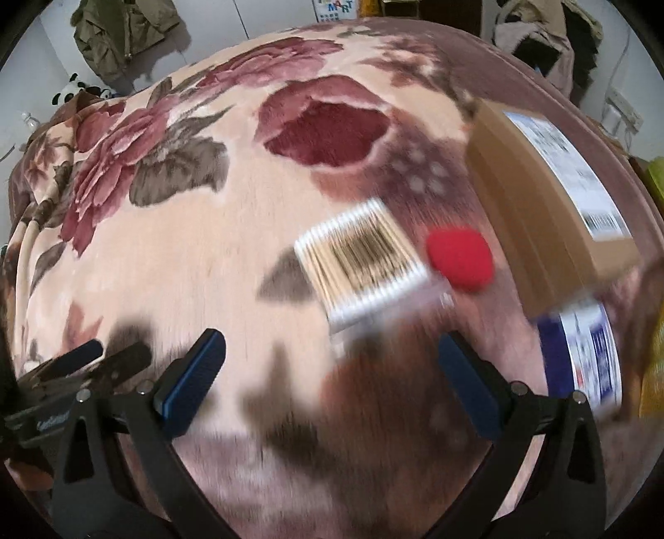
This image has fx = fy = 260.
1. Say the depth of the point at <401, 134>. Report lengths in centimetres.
23.8 cm
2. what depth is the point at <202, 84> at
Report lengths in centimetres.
51.1 cm
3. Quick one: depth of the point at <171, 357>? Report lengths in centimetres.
17.2 cm
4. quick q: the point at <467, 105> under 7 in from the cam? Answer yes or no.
no
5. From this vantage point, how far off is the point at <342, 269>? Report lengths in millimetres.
161 mm
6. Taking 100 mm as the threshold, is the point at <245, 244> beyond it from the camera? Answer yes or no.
yes
